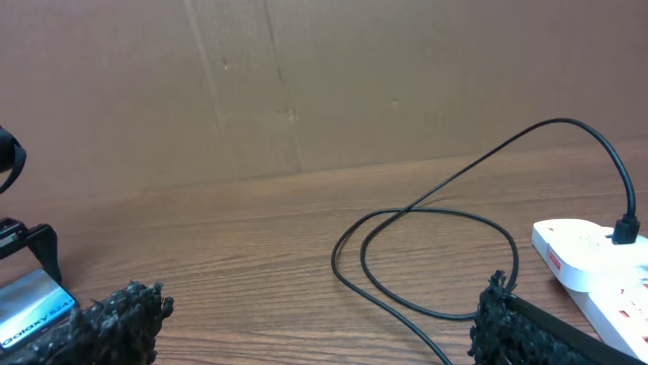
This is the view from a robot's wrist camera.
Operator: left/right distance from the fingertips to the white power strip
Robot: 21.4 centimeters to the right.
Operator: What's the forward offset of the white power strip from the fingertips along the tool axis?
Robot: 13.0 centimeters.
